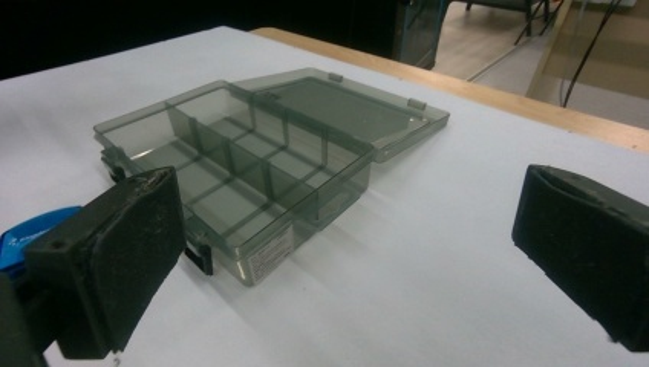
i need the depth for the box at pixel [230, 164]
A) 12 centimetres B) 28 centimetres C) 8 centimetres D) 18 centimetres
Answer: B
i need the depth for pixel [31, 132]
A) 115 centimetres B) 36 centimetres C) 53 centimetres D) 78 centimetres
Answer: B
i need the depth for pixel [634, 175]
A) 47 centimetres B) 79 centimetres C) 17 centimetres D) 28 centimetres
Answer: D
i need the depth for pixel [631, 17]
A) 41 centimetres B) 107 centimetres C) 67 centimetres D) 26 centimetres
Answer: B
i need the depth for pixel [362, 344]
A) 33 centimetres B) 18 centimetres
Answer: B
